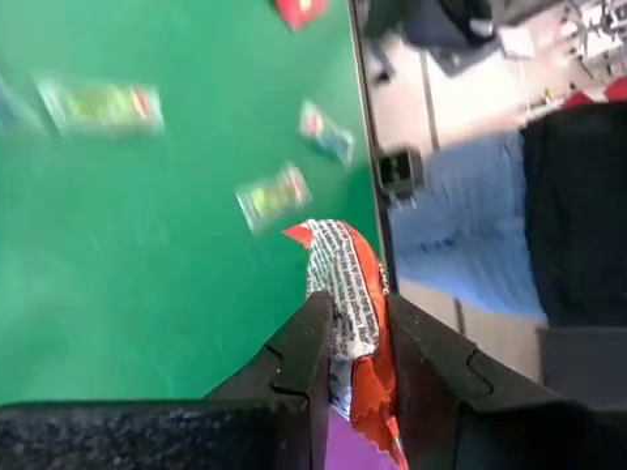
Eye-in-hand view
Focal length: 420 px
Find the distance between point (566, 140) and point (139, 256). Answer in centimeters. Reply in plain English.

Between point (566, 140) and point (139, 256), the distance is 70 cm.

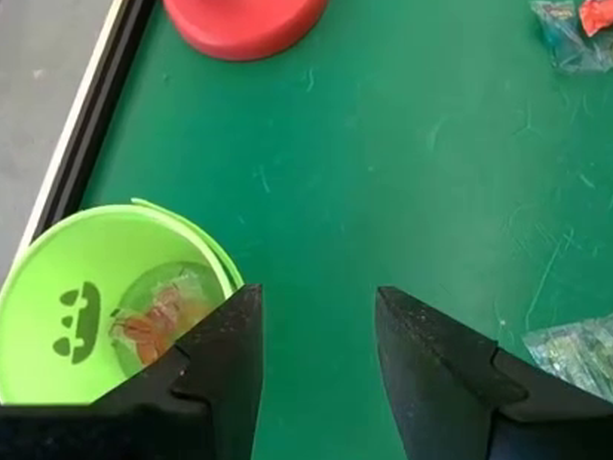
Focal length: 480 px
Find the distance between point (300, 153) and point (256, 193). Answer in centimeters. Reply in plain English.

Between point (300, 153) and point (256, 193), the distance is 5 cm.

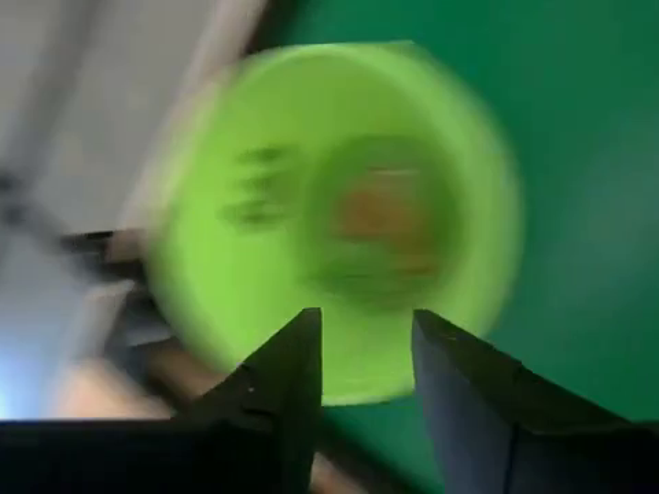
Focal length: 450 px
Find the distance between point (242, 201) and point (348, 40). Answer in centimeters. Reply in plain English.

Between point (242, 201) and point (348, 40), the distance is 13 cm.

